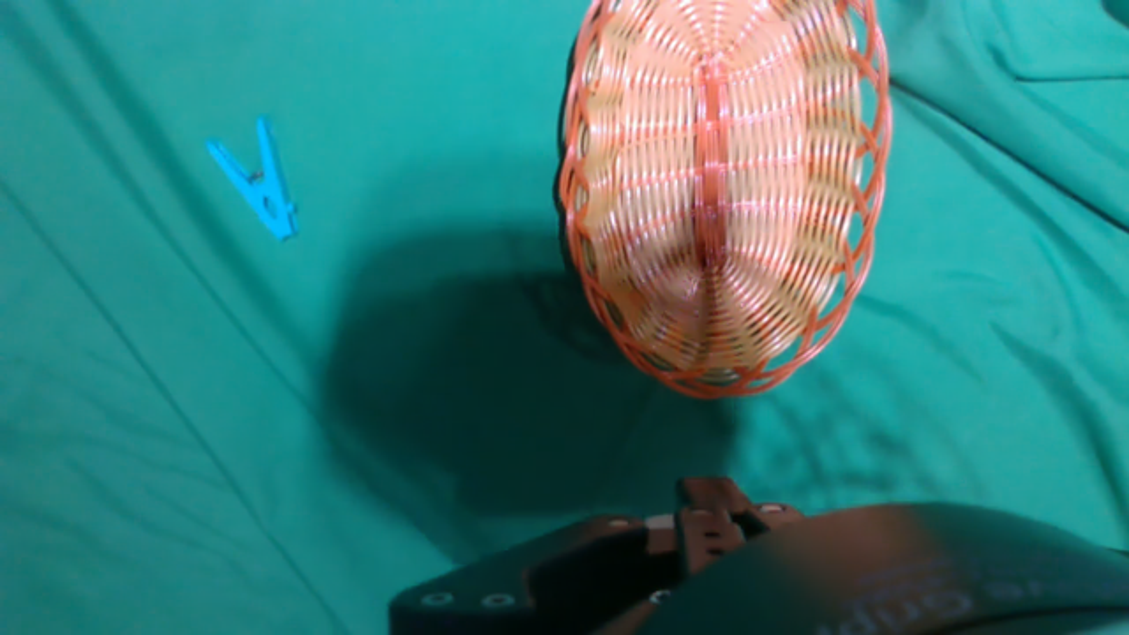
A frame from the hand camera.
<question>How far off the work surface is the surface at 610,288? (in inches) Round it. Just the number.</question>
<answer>1</answer>
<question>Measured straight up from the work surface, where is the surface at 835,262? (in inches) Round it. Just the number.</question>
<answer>1</answer>
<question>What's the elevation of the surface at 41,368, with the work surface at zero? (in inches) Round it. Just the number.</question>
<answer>0</answer>
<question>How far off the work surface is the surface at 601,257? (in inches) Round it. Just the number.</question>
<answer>1</answer>
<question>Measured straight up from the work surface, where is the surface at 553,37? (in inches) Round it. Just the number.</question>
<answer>0</answer>
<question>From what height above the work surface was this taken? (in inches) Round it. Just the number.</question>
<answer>16</answer>
